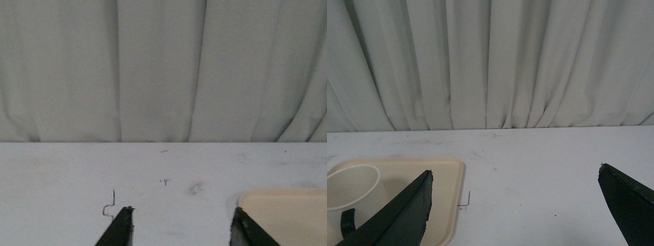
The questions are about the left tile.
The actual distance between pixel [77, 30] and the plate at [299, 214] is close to 15.6 inches.
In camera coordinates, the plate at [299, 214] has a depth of 18.3 inches.
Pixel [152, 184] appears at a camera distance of 20.1 inches.
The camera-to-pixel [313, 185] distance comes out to 20.7 inches.
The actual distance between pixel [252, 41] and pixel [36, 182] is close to 15.0 inches.
